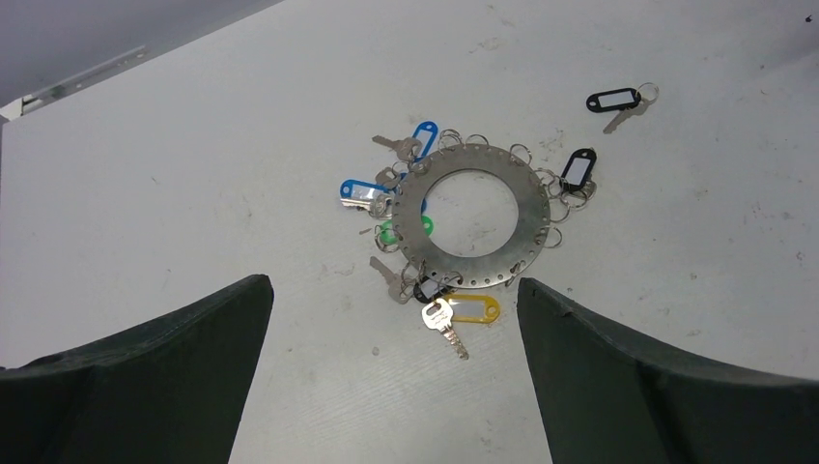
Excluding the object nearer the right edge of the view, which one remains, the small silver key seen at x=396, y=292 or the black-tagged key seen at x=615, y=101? the small silver key
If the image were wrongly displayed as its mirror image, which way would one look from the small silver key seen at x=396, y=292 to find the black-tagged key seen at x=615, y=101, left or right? left
